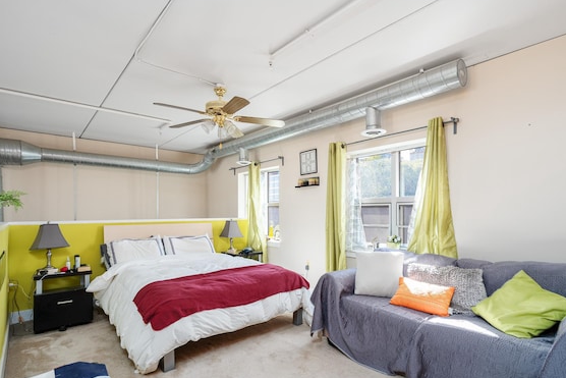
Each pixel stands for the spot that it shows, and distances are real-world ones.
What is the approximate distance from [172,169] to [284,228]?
272cm

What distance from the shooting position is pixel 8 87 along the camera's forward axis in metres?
3.45

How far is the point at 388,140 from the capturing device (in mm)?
3613

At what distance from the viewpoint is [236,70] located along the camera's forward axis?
302 cm

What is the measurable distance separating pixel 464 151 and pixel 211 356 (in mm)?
3036

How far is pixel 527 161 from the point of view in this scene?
8.49ft

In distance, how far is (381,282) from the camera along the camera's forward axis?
291cm

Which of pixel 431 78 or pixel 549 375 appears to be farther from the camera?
pixel 431 78

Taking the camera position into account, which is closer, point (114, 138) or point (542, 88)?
point (542, 88)

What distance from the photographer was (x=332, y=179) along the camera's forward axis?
162 inches

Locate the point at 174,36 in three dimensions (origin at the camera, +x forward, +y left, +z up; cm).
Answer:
(244, 82, 117)

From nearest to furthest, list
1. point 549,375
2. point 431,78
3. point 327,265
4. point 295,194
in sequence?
point 549,375, point 431,78, point 327,265, point 295,194

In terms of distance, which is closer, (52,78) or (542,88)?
(542,88)

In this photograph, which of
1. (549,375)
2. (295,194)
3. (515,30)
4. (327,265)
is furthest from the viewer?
(295,194)

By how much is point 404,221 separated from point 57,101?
4345 millimetres

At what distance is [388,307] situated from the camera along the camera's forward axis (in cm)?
263

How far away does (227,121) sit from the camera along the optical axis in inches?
126

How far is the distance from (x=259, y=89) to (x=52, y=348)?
3298 millimetres

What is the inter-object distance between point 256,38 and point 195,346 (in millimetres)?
2809

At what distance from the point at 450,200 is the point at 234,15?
253 cm

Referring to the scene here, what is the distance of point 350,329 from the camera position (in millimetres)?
2760

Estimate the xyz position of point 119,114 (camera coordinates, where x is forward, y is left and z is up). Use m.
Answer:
(4.37, 2.22, 1.01)

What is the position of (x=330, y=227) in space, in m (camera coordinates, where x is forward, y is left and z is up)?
(4.08, -0.63, -0.51)
